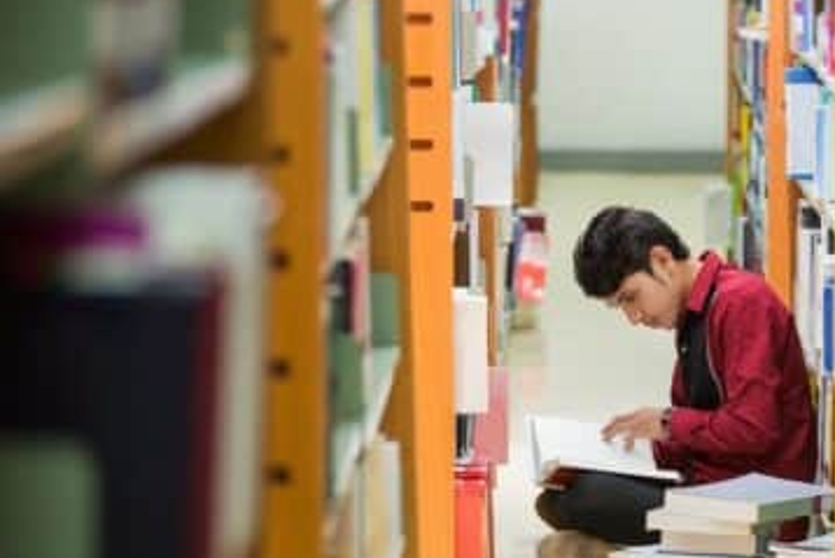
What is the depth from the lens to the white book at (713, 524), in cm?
813.0
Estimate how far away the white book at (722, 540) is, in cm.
815.2
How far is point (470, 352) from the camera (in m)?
7.751
